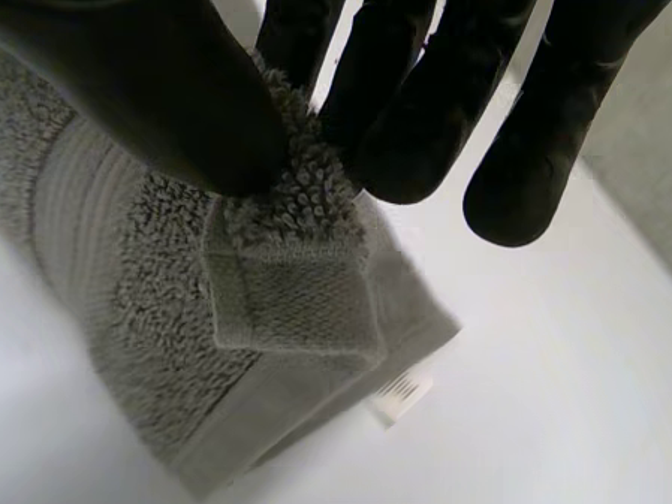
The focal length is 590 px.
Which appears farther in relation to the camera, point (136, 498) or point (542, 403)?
point (542, 403)

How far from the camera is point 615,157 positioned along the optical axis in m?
0.652

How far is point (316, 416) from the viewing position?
29.3cm

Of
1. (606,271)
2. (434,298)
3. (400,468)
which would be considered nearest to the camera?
(400,468)

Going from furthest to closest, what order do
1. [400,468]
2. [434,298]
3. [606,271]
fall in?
[606,271] → [434,298] → [400,468]

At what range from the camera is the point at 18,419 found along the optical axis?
222 mm

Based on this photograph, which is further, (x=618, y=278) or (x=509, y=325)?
(x=618, y=278)

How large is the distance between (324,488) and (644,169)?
1.750ft

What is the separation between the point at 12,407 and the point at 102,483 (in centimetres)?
4.5

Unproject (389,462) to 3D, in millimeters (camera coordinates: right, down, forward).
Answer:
(27, 108, 303)

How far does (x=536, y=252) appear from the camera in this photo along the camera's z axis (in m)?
0.498

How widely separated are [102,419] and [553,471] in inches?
10.74

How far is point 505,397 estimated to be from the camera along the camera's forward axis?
37.9cm

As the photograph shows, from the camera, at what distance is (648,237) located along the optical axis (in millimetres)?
653

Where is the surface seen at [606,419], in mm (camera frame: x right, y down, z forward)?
(195, 121, 429)

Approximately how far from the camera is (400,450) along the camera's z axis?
0.311 m

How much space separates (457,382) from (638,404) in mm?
196

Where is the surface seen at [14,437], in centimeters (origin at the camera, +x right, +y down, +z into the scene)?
(-12.1, 7.0, 21.8)

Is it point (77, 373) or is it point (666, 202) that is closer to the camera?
point (77, 373)

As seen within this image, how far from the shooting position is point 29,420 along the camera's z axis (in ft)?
0.733

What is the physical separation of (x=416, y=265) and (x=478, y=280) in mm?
58

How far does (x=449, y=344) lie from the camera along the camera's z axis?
375 millimetres

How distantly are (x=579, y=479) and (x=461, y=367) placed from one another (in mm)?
107
